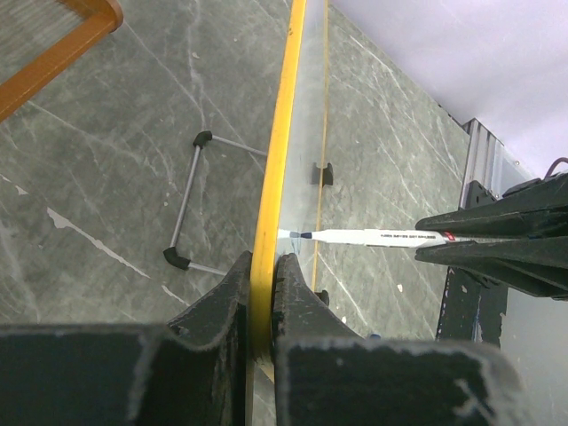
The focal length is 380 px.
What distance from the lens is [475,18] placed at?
0.667 meters

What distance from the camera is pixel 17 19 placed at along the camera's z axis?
363 millimetres

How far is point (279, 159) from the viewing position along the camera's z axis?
0.417 ft

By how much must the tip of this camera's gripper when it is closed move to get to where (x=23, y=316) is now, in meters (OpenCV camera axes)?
(-0.184, 0.057, 0.127)

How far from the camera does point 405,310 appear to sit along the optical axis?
47.6 centimetres

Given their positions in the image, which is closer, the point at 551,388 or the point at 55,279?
the point at 55,279

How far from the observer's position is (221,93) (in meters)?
0.461

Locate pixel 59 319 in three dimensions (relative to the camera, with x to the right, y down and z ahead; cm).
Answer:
(-17.0, 8.1, 28.7)

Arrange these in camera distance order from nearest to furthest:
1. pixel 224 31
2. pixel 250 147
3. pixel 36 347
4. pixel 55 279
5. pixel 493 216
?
pixel 36 347 < pixel 493 216 < pixel 55 279 < pixel 250 147 < pixel 224 31

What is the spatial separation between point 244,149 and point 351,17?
0.473m

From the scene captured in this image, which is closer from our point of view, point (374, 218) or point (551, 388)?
point (374, 218)

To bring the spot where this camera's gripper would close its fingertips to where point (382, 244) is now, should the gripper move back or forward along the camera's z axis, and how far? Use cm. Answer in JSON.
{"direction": "forward", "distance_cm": 6.3}

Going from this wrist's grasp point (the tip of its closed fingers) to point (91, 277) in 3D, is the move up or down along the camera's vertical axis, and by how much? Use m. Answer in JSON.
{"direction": "down", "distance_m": 0.034}

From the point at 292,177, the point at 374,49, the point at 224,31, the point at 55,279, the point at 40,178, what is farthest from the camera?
the point at 374,49

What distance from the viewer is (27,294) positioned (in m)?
0.283

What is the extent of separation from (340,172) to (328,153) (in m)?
0.030

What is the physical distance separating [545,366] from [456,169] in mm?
340

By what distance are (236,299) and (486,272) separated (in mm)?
176

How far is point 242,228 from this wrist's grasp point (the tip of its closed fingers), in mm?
256

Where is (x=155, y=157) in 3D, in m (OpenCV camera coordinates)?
(-0.128, -0.055, 0.383)

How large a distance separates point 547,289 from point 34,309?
341mm

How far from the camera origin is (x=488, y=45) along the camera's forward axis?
2.262ft

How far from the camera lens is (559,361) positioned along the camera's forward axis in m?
0.602

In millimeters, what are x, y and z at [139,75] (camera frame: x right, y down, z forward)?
(-155, -147, 411)

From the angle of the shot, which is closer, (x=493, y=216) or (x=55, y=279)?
(x=493, y=216)

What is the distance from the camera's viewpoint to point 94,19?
38.7cm

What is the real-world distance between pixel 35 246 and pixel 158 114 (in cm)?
17.8
